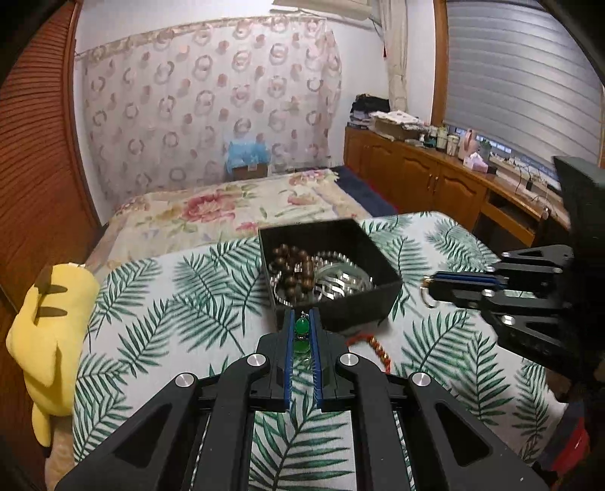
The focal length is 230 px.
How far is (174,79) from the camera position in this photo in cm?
122.5

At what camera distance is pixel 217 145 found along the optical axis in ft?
5.710

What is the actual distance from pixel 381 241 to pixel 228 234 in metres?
0.657

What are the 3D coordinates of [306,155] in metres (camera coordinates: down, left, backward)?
(-0.956, -0.040, -2.038)

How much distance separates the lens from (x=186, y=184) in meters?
1.808

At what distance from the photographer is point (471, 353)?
19.9 centimetres

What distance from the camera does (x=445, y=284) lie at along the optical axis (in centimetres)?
14.3

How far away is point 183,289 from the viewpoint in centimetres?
27.3

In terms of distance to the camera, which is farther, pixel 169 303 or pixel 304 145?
pixel 304 145

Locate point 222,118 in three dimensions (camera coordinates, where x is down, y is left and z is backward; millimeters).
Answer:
(-1166, 664, -1614)

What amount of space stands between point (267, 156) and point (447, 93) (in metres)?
1.680

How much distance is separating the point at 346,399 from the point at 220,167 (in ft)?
6.900

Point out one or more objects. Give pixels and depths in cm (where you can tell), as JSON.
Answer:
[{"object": "black box", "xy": [329, 272], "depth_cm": 27.4}, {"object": "green pendant", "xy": [301, 336]}]

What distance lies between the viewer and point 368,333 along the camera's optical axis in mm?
232

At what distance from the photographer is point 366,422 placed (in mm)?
51

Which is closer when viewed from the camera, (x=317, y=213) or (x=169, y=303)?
(x=169, y=303)

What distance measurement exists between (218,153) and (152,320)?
1906 mm

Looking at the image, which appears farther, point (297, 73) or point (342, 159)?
point (342, 159)
